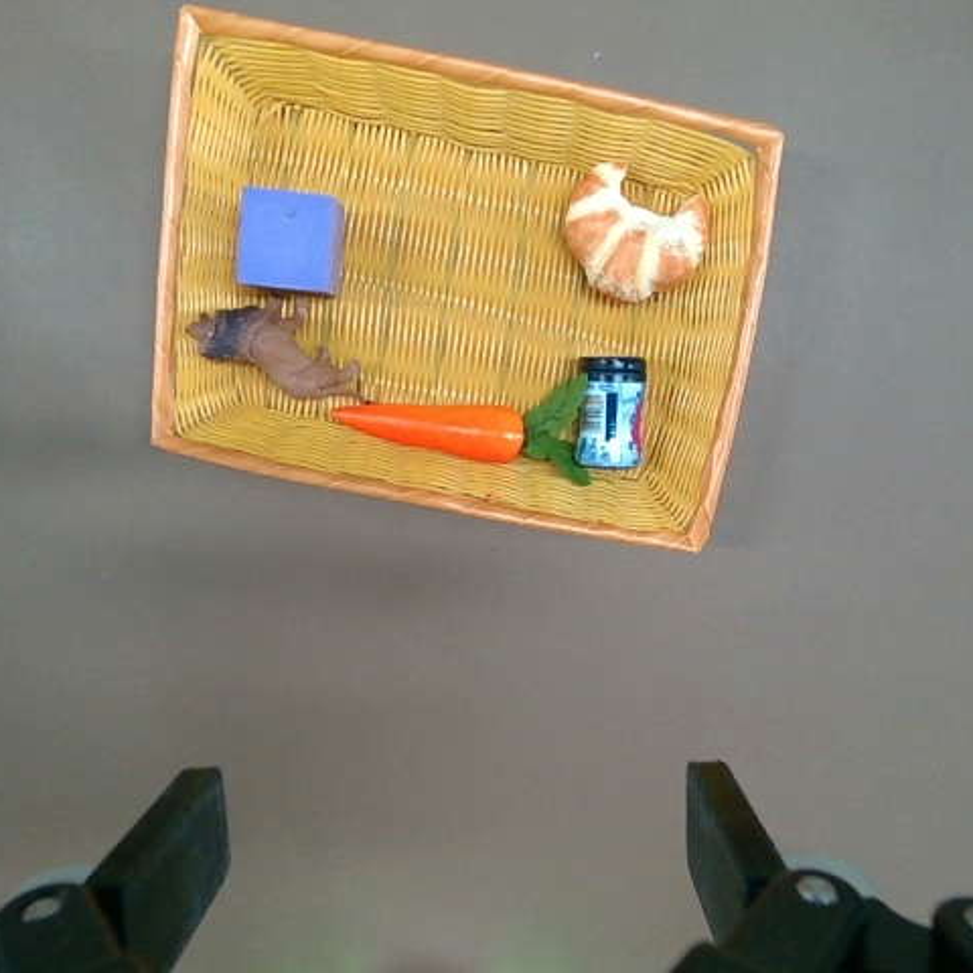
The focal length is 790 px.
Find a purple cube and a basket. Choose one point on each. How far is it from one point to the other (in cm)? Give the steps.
Purple cube: pixel (292, 232), depth ≈ 51.3 cm
Basket: pixel (455, 161), depth ≈ 56.3 cm
Offset across the image ≈ 12.3 cm
Depth offset = 56.3 - 51.3 = 5.0 cm
Straight-line distance = √(offset across the image² + depth offset²) = √(12.3² + 5.0²) = 13.3 cm
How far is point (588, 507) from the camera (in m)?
0.565
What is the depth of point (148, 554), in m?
0.611
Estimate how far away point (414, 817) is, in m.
0.643
